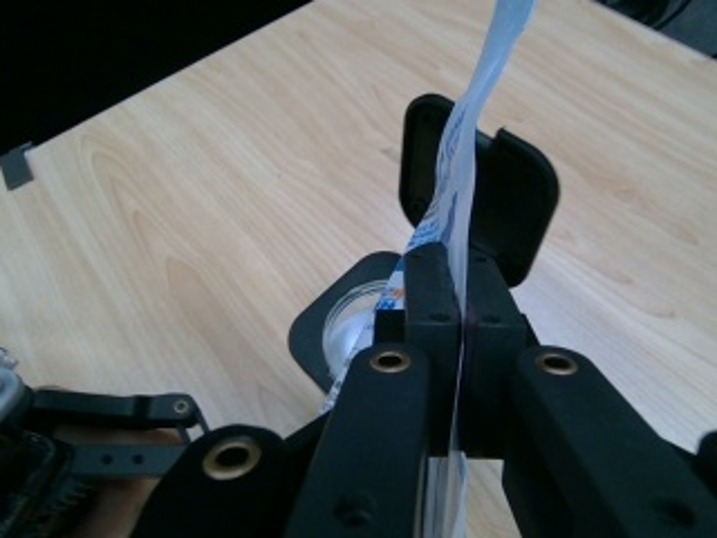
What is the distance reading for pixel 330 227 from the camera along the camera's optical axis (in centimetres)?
36.2

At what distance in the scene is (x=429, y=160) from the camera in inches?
8.03

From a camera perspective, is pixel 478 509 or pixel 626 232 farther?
pixel 626 232

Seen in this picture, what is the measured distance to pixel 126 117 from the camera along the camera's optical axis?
0.462m

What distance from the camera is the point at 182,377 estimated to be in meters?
0.317

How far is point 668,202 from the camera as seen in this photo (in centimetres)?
32.8

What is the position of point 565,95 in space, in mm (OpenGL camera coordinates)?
(176, 148, -398)

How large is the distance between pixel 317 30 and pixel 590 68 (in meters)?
0.266

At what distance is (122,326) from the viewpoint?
0.345 meters

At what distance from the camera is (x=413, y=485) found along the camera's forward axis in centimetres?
5.0

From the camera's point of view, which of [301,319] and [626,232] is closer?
[301,319]

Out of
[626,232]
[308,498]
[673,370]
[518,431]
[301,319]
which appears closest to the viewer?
[308,498]

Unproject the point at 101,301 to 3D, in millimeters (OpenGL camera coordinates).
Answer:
(-178, -23, -357)

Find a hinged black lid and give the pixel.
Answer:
(480, 182)

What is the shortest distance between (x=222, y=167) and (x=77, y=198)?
119 mm

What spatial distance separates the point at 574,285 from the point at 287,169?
0.774ft

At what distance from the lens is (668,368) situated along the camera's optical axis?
271 mm

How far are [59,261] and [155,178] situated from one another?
0.309ft
